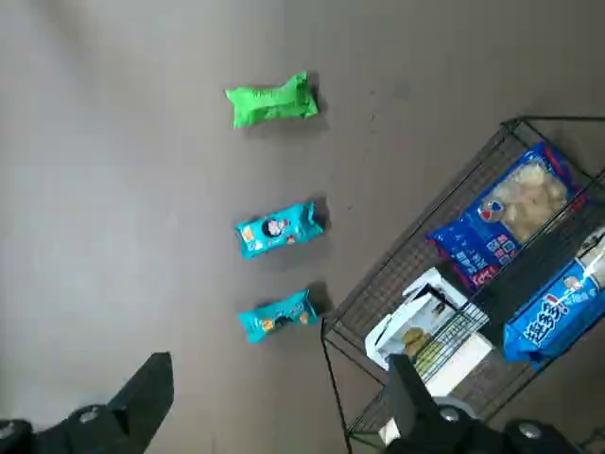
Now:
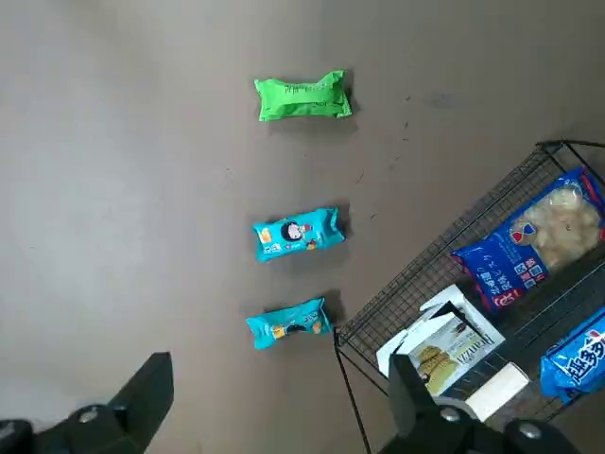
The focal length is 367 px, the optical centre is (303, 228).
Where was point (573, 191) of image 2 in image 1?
[537, 166]
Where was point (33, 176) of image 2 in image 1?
[34, 197]
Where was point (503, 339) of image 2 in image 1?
[484, 316]
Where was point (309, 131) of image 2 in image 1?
[281, 133]
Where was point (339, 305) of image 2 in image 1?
[326, 296]
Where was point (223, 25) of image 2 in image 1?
[193, 41]
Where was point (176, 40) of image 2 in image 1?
[151, 60]
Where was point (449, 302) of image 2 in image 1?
[428, 284]
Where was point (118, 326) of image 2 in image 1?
[121, 332]
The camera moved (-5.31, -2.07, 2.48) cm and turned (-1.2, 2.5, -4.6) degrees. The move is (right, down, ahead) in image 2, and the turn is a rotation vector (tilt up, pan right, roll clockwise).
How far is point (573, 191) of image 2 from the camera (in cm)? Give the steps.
Match in image 1: (537, 166)
Lens distortion: small
With the camera's turn undone = (537, 166) rotated by (1.2, -2.5, 4.6) degrees = (520, 178)
Shift in x = 520 - 573 = -53 px
Pixels from centre = 520 - 303 = 217 px
Depth = (focal length * move right - pixels from centre * move ahead) / shift = (367 * (-5.31) - 217 * 2.48) / (-53) = (-1948.77 - 538.16) / (-53) = -2486.93 / (-53) = 46.9 cm
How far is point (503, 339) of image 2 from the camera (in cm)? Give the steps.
Match in image 1: (484, 316)
Lens distortion: small
With the camera's turn undone = (484, 316) rotated by (1.2, -2.5, 4.6) degrees = (457, 319)
Shift in x = 457 - 503 = -46 px
Pixels from centre = 457 - 303 = 154 px
Depth = (focal length * move right - pixels from centre * move ahead) / shift = (367 * (-5.31) - 154 * 2.48) / (-46) = (-1948.77 - 381.92) / (-46) = -2330.69 / (-46) = 50.7 cm
